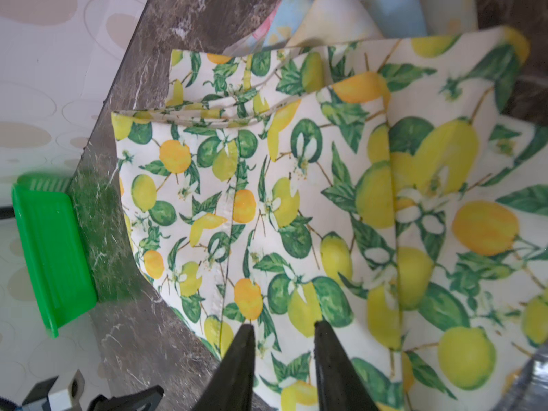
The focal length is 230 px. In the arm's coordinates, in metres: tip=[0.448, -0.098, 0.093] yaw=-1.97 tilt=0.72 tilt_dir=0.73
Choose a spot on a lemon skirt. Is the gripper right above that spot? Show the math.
Lemon skirt: pixel (276, 196)
Spot straight below the gripper: (316, 303)
Gap right in the picture ≈ -0.030 m
Gap up in the picture ≈ 0.047 m
Picture right, in the arm's axes = (cos(yaw), sin(yaw)) = (cos(-1.97), sin(-1.97)) = (-0.389, -0.921)
Picture up, in the arm's axes = (-sin(yaw), cos(yaw)) = (0.921, -0.389)
Move = gap right × picture right + gap up × picture up = -0.030 × (-0.389, -0.921) + 0.047 × (0.921, -0.389) = (0.055, 0.009) m
New position = tip + move = (0.448, -0.098) + (0.055, 0.009) = (0.503, -0.089) m
Length of the move = √(0.055² + 0.009²) = 0.056 m
Lined up (within 0.02 m)? 0.056 ≥ 0.02, so no
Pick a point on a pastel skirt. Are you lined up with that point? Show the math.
Pastel skirt: pixel (330, 24)
Spot straight below the gripper: (316, 303)
Gap right in the picture ≈ -0.003 m
Gap up in the picture ≈ 0.123 m
Picture right, in the arm's axes = (cos(yaw), sin(yaw)) = (cos(-1.97), sin(-1.97)) = (-0.389, -0.921)
Picture up, in the arm's axes = (-sin(yaw), cos(yaw)) = (0.921, -0.389)
Move = gap right × picture right + gap up × picture up = -0.003 × (-0.389, -0.921) + 0.123 × (0.921, -0.389) = (0.114, -0.045) m
New position = tip + move = (0.448, -0.098) + (0.114, -0.045) = (0.562, -0.143) m
Length of the move = √(0.114² + (-0.045)²) = 0.123 m
Lined up (within 0.02 m)? 0.123 ≥ 0.02, so no
